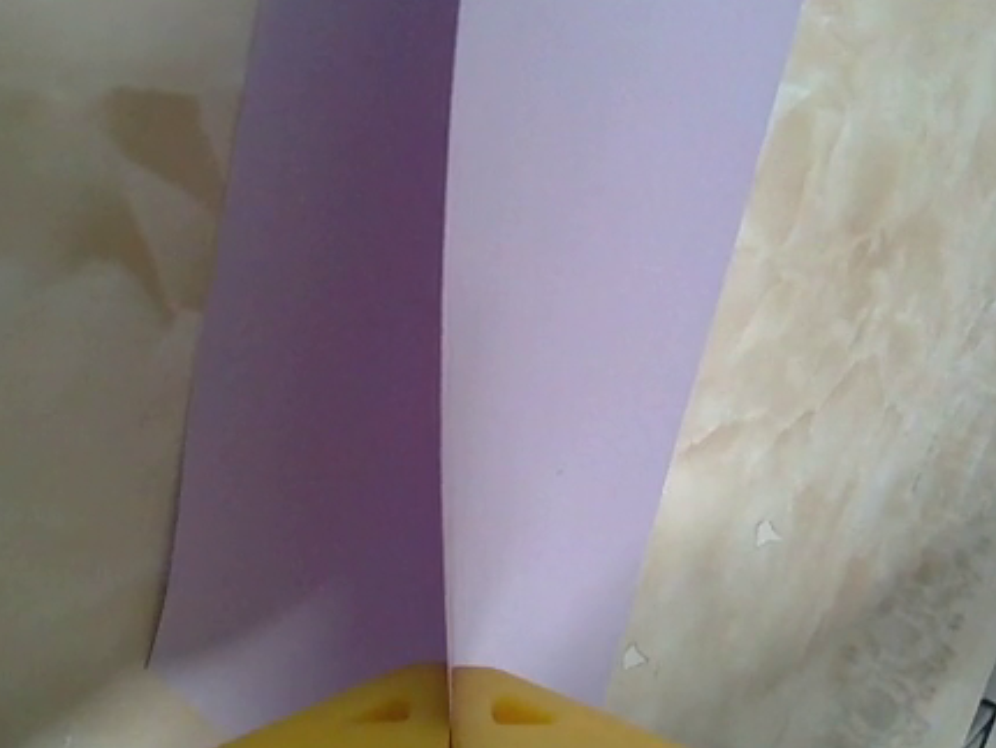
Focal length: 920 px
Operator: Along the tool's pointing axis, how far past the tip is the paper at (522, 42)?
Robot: about 49 mm
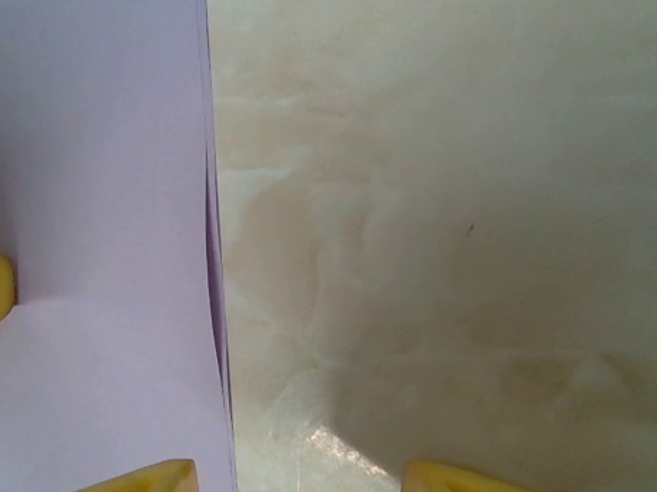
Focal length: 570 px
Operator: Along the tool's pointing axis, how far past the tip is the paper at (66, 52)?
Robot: about 79 mm
